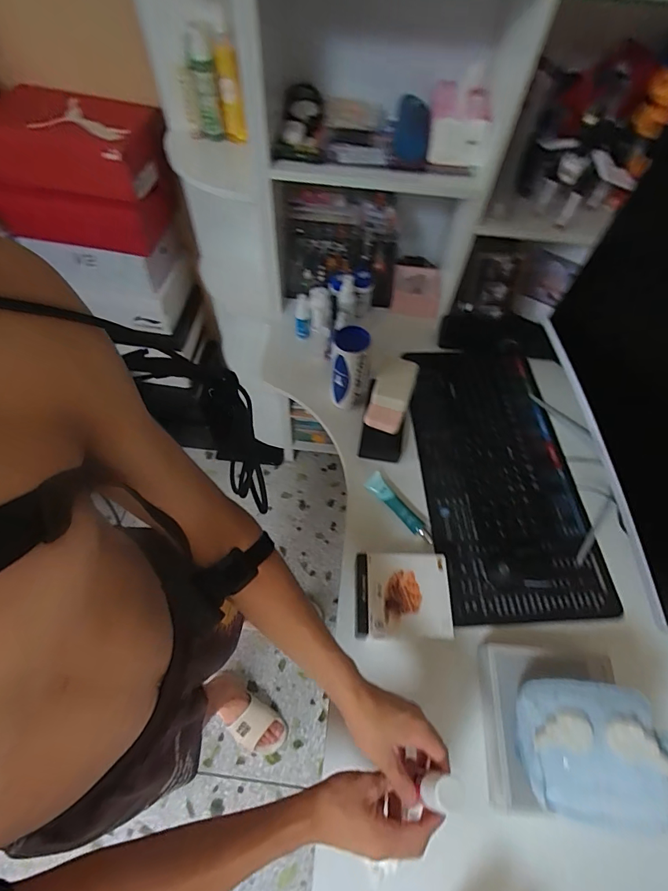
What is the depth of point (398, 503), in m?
0.761
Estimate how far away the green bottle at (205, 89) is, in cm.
83.9
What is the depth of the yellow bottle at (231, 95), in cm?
82.7
